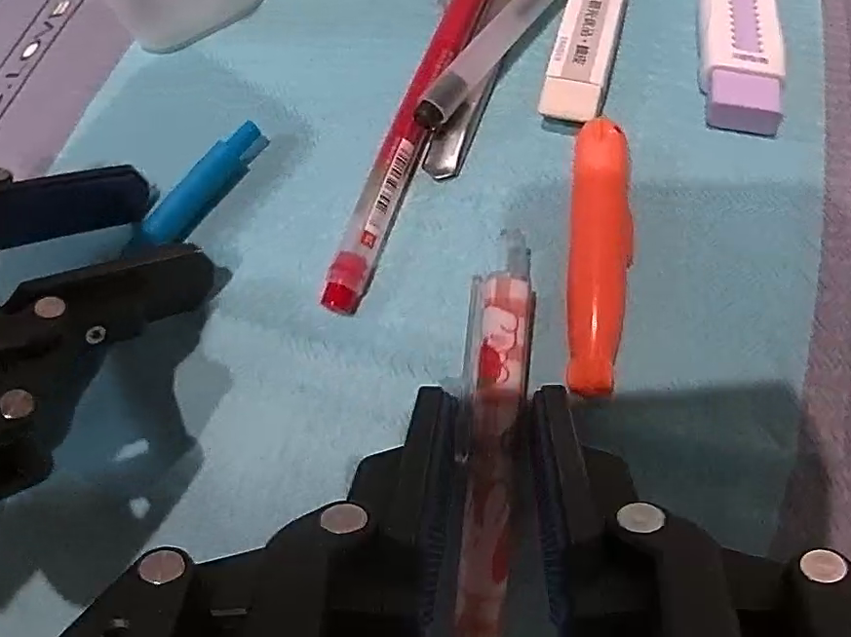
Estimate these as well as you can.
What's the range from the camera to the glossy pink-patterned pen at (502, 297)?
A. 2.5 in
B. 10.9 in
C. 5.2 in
C

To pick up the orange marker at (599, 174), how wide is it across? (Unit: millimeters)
14 mm.

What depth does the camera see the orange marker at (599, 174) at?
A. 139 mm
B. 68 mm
A

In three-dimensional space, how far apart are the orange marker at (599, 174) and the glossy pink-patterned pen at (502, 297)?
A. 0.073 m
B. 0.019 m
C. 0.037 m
C

